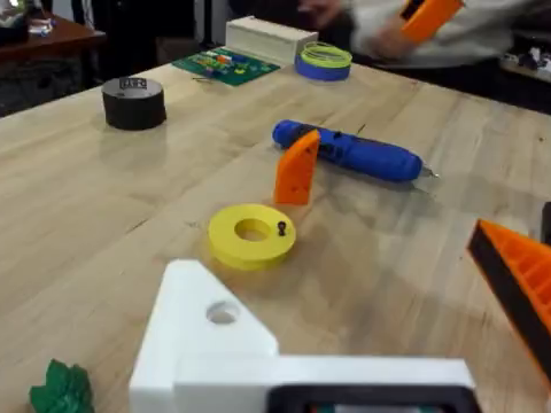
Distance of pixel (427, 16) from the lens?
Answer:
33.2cm
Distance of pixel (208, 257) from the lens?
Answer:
40.7cm
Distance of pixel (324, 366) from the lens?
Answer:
9.9cm
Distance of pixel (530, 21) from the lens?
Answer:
172.0cm
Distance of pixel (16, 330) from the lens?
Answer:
32.0cm
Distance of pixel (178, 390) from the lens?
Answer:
10.0cm
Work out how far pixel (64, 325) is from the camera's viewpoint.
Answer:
32.9cm
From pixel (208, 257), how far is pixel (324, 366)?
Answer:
31.8cm
